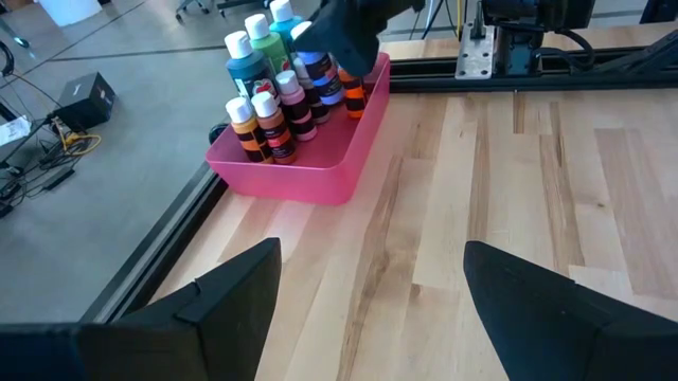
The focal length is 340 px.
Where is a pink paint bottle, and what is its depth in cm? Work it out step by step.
Location: (292, 96)
Endpoints: (283, 71), (306, 140)
Size in the image = √((306 − 283)² + (140 − 71)²) = 73 px
Real size ≈ 10.0 cm
Depth = focal length × real size / size in the image = 340 × 10.0 / 73 = 46.6 cm
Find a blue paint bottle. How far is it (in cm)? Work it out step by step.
Location: (248, 67)
Endpoints: (233, 79), (268, 61)
Size in the image = √((268 − 233)² + (79 − 61)²) = 39 px
Real size ≈ 4.9 cm
Depth = focal length × real size / size in the image = 340 × 4.9 / 39 = 42.7 cm
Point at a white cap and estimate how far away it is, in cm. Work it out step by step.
Location: (238, 47)
Endpoints: (234, 32), (242, 57)
Size in the image = √((242 − 234)² + (57 − 32)²) = 26 px
Real size ≈ 3.0 cm
Depth = focal length × real size / size in the image = 340 × 3.0 / 26 = 39.2 cm
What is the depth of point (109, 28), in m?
4.429
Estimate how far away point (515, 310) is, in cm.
8.0
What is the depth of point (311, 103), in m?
0.498
